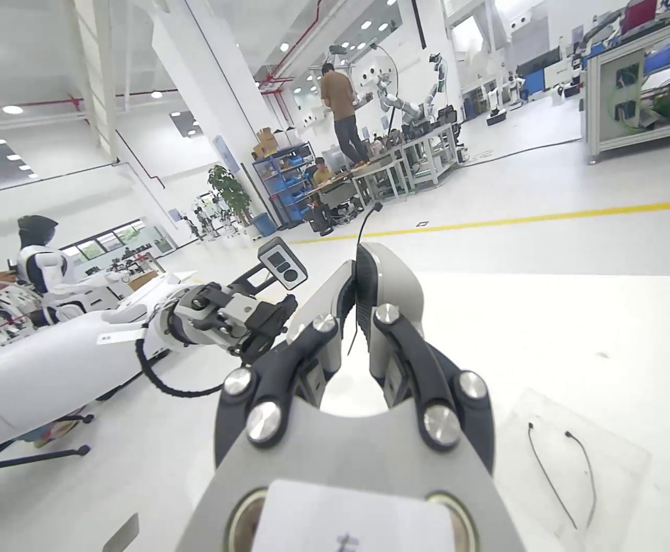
what's the gap in depth from the surface at (470,320) to the surface at (461,64)
Give it in m. Just the number.
=> 5.05
Which sits closer to the camera, the surface at (264,21) or the surface at (559,191), in this frame?
=> surface at (559,191)
Is the surface at (439,232) nearer to the point the photo was taken from than the surface at (567,485)? Answer yes or no.
=> No.
Quick check: how far is the surface at (264,21) from the surface at (559,191) (m)? Just the number.
=> 6.57
Depth estimate for the surface at (631,264), please. Give it in m. Just the number.
=> 1.18
Distance from the surface at (470,320) to the surface at (439,232) (m)? Just the number.
=> 2.05
